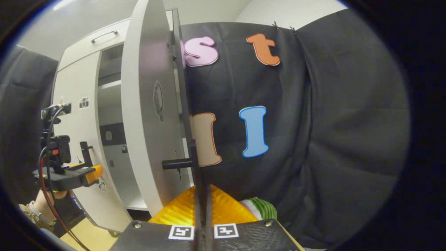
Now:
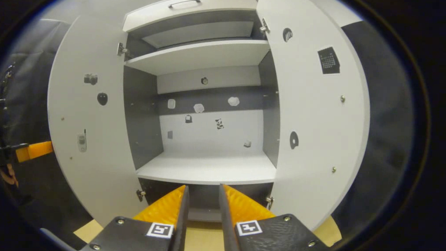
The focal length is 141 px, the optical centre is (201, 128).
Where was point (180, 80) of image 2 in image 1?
[114, 111]
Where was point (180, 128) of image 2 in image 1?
[118, 157]
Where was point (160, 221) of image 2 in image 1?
on the gripper
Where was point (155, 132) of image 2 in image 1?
hidden
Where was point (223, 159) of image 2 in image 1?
hidden
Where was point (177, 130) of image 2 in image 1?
[116, 159]
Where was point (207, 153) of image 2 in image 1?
hidden
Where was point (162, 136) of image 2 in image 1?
hidden
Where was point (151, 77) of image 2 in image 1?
hidden
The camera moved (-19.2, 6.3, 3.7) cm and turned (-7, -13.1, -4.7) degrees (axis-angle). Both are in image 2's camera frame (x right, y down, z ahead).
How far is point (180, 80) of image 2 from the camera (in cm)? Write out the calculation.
In image 1: (114, 111)
Lens distortion: too large to triangulate
Depth by eye ≈ 67.7 cm
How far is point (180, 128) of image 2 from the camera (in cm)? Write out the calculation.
In image 1: (118, 157)
Lens distortion: too large to triangulate
Depth by eye ≈ 73.4 cm
